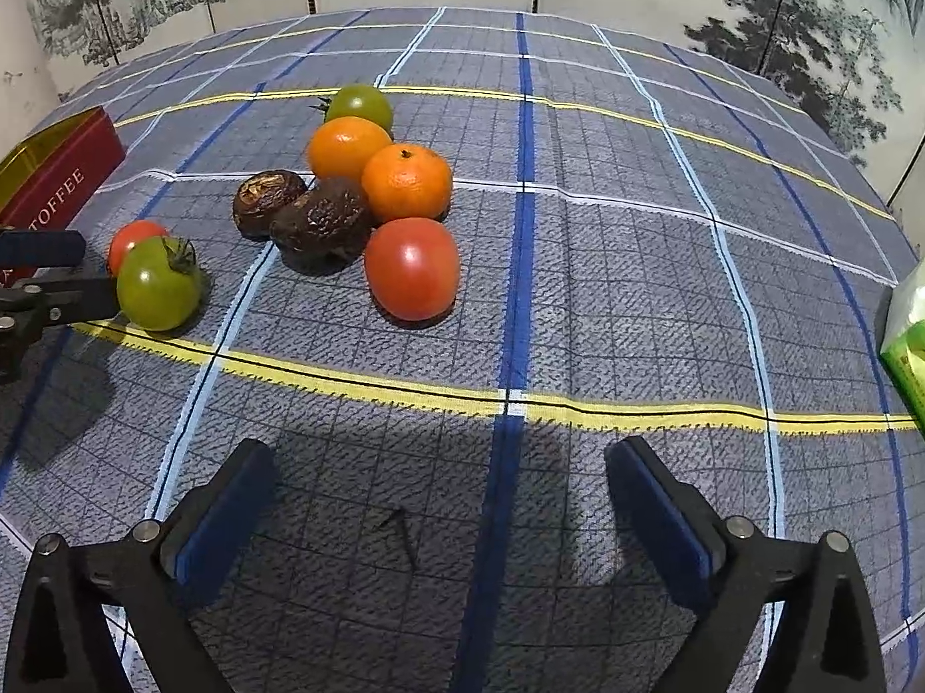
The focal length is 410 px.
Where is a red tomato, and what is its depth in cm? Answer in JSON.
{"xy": [409, 259], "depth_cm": 12.4}
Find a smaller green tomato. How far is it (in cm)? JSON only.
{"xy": [162, 279], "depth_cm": 12.2}
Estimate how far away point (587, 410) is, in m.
0.121
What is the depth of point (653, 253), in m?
0.160
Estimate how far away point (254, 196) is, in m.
0.156
